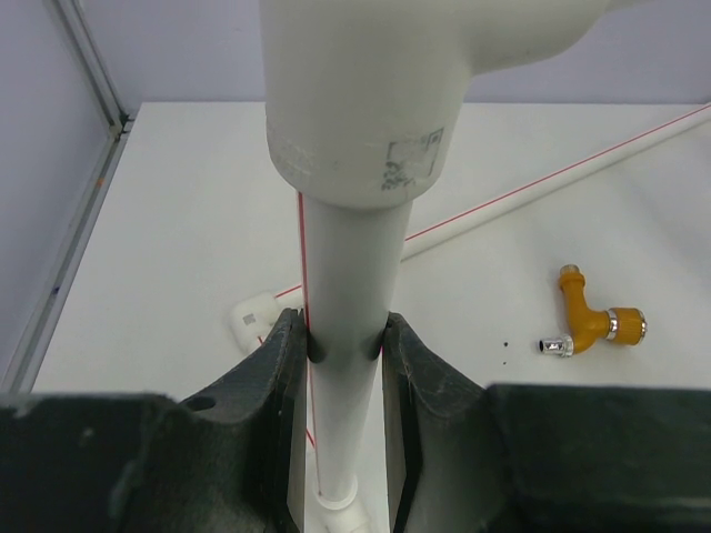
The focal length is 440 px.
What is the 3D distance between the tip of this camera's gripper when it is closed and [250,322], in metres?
0.285

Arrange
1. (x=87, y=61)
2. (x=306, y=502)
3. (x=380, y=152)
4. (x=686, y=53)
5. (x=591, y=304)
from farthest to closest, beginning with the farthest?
(x=686, y=53)
(x=87, y=61)
(x=591, y=304)
(x=306, y=502)
(x=380, y=152)

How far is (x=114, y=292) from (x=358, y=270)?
449 mm

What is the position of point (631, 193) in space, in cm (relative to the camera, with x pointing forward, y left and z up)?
(59.3, -37.8, 10.3)

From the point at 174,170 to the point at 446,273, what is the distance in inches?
14.87

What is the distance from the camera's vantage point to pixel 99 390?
1.311ft

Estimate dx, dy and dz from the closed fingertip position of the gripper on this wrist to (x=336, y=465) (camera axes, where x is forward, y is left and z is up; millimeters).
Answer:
(65, 7, -79)

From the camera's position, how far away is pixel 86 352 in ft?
1.381

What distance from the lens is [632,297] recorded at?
19.29 inches

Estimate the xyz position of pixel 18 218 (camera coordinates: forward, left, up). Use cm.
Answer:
(47.7, 37.4, 5.6)

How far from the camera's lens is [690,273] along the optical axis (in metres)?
0.515

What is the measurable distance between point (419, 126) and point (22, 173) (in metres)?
0.576

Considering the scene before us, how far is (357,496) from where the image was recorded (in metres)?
0.342

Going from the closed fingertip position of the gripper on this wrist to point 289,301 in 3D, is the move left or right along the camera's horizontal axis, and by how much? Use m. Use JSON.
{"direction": "left", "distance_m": 0.063}

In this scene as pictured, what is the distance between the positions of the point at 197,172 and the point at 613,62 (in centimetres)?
65.0

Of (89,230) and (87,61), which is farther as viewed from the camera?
(87,61)

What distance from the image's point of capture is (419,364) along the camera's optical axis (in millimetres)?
96

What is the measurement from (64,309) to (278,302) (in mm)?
227

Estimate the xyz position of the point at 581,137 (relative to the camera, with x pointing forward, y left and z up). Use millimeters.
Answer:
(664, -345, 202)

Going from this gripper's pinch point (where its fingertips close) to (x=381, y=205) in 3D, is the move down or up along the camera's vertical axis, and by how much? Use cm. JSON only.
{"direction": "up", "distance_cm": 2.9}

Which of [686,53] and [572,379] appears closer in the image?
[572,379]

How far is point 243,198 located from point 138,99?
10.96 inches

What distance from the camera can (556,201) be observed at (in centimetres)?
57.5

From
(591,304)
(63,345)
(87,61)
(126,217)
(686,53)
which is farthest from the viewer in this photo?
(686,53)

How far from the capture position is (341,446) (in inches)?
7.44

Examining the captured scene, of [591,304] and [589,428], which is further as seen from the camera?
[591,304]

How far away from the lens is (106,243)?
19.69 inches
